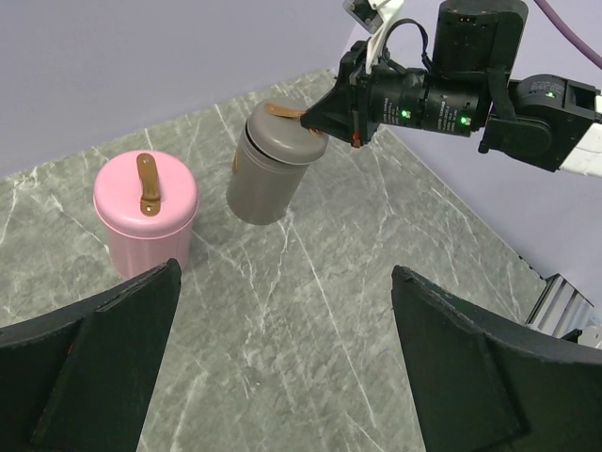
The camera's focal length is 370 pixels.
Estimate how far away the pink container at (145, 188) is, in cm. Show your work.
Physical size ≈ 10.0 cm
Opposite edges: (102, 220), (198, 201)
Size in the image = √((198 - 102)² + (220 - 201)²) = 98 px
Distance = focal length × physical size / size in the image = 370 × 10.0 / 98 = 37.8 cm
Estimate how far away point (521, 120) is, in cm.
31.6
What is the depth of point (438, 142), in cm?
83.9
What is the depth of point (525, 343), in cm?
7.4
